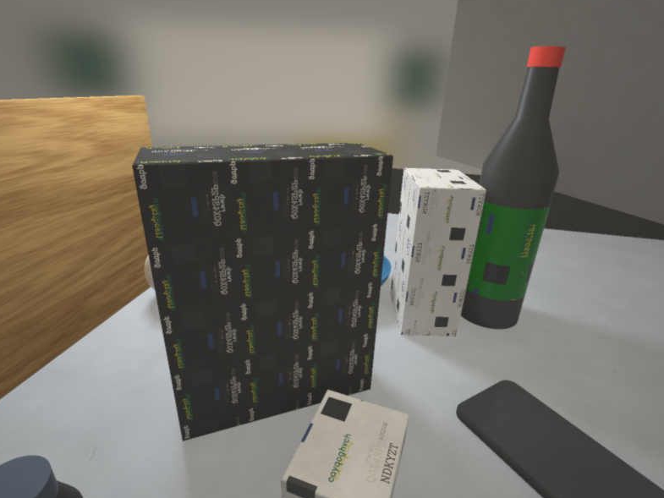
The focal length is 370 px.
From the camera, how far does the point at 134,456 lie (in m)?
0.283

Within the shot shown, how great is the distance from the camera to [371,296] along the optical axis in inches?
12.06

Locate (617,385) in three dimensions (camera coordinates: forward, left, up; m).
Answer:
(0.367, -0.282, -0.134)

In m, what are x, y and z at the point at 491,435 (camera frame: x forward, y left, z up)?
(0.299, -0.128, -0.150)

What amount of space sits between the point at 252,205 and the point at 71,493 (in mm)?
175

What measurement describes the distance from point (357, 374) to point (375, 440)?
0.070 m

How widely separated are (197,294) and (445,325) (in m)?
0.285

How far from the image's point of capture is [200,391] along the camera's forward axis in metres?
0.283

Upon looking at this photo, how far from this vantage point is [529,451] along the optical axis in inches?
11.30

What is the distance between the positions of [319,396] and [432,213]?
0.665 feet

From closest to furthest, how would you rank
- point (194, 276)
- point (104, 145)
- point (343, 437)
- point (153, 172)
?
point (153, 172)
point (194, 276)
point (343, 437)
point (104, 145)

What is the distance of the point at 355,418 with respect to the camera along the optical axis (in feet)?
0.948

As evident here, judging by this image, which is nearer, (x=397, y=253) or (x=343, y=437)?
(x=343, y=437)

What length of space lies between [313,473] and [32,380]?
28.6 cm

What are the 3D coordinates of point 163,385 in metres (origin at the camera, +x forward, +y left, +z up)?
(0.348, 0.156, -0.127)

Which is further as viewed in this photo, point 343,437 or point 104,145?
point 104,145

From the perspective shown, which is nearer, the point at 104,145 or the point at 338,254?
the point at 338,254

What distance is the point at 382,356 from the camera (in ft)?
1.296

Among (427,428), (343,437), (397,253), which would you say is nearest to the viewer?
(343,437)

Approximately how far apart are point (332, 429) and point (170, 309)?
0.146 m

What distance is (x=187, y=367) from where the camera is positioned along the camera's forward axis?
0.886 ft

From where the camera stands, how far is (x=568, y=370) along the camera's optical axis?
384 millimetres

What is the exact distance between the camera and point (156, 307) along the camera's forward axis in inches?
18.33
